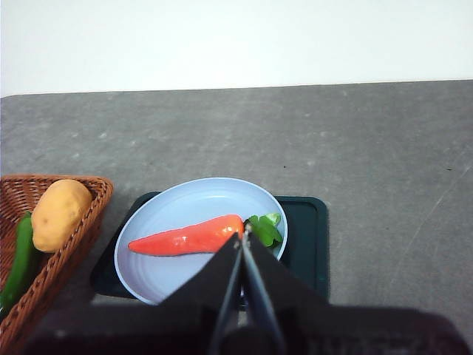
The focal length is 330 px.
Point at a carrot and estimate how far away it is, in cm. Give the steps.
Position in the image: (185, 237)
Endpoints: (143, 254), (243, 227)
Apparent size = sqrt((243 - 143)**2 + (254 - 227)**2) = 104 px
Real size ~ 12.4 cm
Distance = focal length * real size / apparent size = 330 * 12.4 / 104 = 39.3 cm
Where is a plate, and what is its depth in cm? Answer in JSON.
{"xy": [185, 200], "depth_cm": 45.9}
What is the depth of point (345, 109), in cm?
63.8
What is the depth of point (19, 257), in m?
0.383
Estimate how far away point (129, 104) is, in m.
0.781
